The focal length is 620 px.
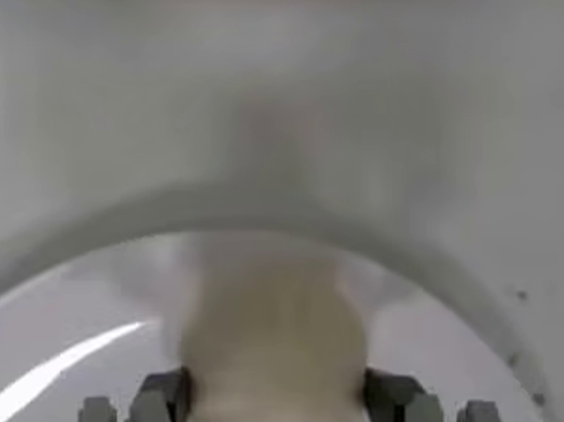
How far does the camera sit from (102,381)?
25.2 cm

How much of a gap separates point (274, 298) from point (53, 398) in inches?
3.97

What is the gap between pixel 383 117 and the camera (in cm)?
29.4

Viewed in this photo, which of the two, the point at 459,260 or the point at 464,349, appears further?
the point at 459,260

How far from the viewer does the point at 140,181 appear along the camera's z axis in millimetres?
273

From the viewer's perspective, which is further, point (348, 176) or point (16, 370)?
point (348, 176)

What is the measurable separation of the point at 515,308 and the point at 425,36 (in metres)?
0.135

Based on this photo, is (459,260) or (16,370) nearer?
(16,370)

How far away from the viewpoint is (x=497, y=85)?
0.997 feet

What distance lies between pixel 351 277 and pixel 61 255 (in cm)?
12.6

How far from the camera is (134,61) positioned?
0.278 meters

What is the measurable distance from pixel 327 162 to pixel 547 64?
0.121 m

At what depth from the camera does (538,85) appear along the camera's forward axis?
0.307 metres

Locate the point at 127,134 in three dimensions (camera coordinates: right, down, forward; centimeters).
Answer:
(-6.9, -3.4, 27.4)

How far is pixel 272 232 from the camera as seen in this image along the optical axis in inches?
10.01

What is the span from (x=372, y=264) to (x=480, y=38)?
0.127 meters

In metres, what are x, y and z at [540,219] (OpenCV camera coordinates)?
(0.123, 0.004, 0.301)

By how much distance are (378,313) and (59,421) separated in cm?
14.1

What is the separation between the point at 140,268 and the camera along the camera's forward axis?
247 millimetres

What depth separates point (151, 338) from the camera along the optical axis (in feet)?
0.837

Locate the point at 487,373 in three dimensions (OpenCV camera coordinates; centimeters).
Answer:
(8.7, 7.0, 26.5)
